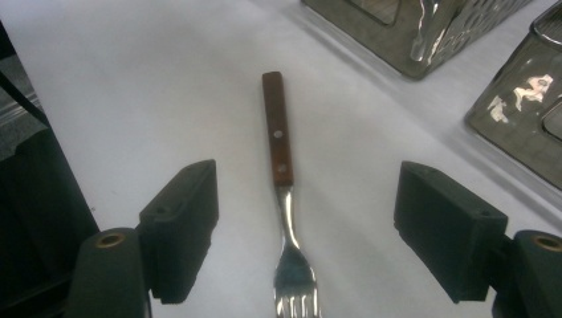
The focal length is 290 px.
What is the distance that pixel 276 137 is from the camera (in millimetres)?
208

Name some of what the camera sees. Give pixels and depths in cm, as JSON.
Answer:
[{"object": "fork", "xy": [279, 164], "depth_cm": 19.4}]

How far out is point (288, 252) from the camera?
170 mm

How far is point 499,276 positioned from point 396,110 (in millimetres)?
169

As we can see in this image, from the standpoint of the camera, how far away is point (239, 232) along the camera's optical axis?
18.0 centimetres

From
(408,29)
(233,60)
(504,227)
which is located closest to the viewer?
(504,227)

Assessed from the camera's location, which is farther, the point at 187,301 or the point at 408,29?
the point at 408,29

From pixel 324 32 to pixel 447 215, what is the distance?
0.230 meters

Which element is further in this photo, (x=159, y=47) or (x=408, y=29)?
(x=159, y=47)

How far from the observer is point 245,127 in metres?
0.218

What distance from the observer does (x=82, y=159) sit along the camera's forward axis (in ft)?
0.699

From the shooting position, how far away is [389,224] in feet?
0.579

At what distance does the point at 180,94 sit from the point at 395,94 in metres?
0.173

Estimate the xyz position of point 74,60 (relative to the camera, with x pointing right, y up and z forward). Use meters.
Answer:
(-0.192, 0.092, 0.266)

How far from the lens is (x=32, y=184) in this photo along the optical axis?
0.264 meters

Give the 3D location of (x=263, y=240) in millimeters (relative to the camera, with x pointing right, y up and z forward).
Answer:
(-11, -50, 177)

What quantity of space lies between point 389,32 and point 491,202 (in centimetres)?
13.8

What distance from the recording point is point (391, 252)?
169mm
